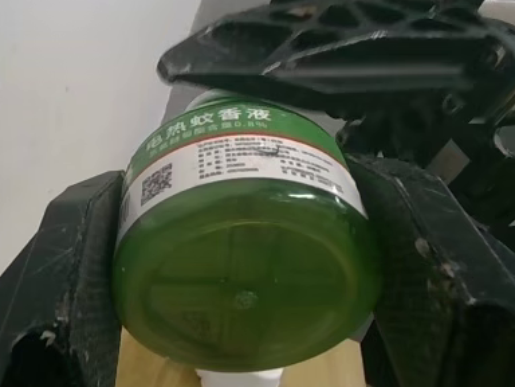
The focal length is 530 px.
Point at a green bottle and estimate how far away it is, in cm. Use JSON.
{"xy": [246, 262], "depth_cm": 7.5}
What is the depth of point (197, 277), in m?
0.08
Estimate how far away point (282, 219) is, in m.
0.07
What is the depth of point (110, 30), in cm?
42.7
